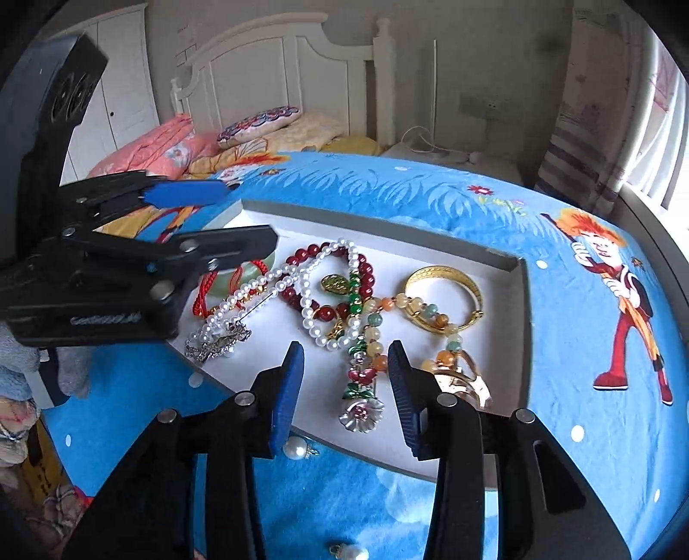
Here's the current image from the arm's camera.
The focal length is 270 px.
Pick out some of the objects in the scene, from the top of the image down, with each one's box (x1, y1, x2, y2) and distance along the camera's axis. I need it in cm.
- patterned pillow: [217, 106, 301, 149]; 83.1 cm
- patterned pillow: [264, 112, 346, 153]; 91.5 cm
- gray shallow box: [171, 200, 531, 480]; 15.9 cm
- white pearl necklace: [298, 238, 361, 351]; 16.5 cm
- red bead bracelet: [280, 242, 375, 322]; 18.1 cm
- gold bangle: [400, 265, 484, 336]; 20.0 cm
- silver brooch: [184, 321, 251, 364]; 16.7 cm
- silver flower jewelry: [339, 339, 384, 433]; 12.7 cm
- white pearl earring: [282, 436, 319, 460]; 11.8 cm

